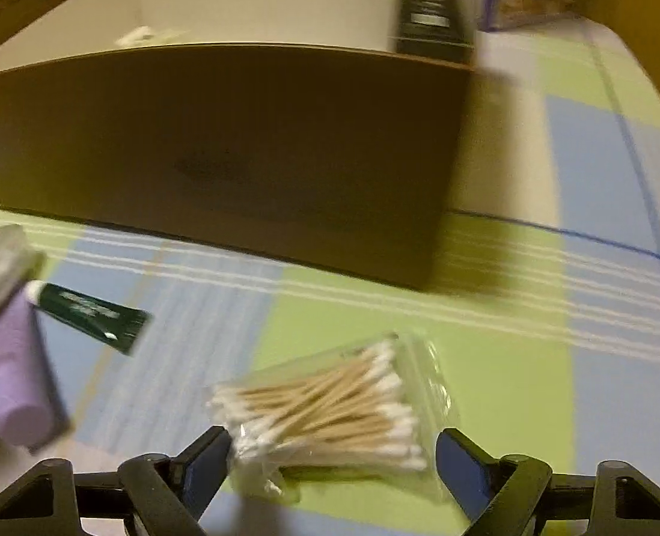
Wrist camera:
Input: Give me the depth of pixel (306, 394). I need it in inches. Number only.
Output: 5.8
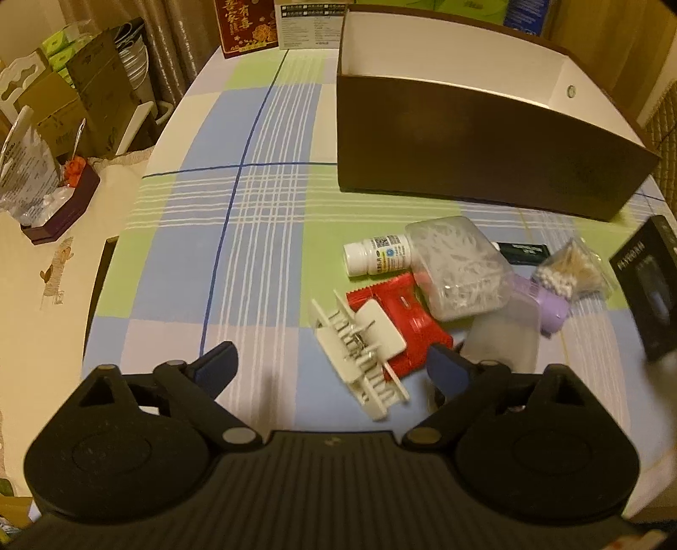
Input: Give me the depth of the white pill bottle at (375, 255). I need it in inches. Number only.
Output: 8.8
